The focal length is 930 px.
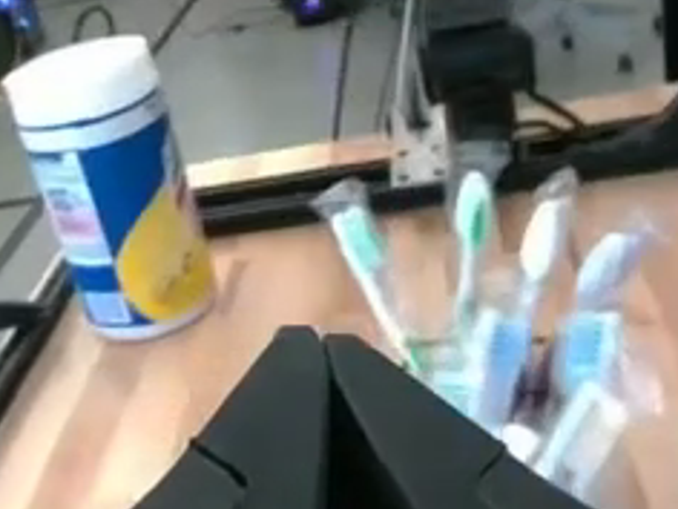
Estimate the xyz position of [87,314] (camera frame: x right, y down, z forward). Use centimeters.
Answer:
(-20.6, 4.9, 74.5)

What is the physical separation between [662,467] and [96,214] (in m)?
0.414

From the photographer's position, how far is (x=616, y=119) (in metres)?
0.898

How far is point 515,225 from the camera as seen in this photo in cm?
79.3

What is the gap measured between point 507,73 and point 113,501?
444mm

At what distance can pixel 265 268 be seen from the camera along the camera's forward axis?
796 mm

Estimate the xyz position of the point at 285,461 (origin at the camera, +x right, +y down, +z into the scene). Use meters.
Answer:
(-0.004, 0.016, 0.075)

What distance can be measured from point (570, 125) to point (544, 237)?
54.4 centimetres

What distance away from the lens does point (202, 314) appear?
751mm

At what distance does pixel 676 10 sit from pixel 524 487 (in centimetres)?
169.9

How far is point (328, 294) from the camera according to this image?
74.7 centimetres

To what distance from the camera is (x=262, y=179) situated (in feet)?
3.009

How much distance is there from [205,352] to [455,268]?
205mm

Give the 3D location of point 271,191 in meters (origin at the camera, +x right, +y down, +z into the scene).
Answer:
(-0.068, -0.062, 0.905)

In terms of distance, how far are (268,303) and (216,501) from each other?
68.3cm

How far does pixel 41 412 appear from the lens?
661 mm

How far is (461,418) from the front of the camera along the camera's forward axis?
0.286ft

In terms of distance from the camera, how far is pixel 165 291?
730mm
